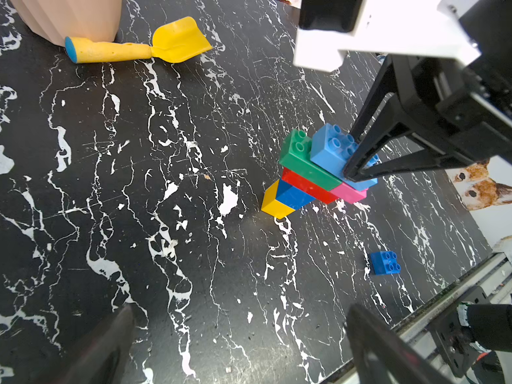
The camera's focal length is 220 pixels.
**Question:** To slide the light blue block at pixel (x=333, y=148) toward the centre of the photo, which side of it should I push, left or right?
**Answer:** Right.

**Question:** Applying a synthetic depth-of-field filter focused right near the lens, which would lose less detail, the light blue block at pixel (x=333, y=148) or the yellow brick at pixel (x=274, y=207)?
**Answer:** The light blue block.

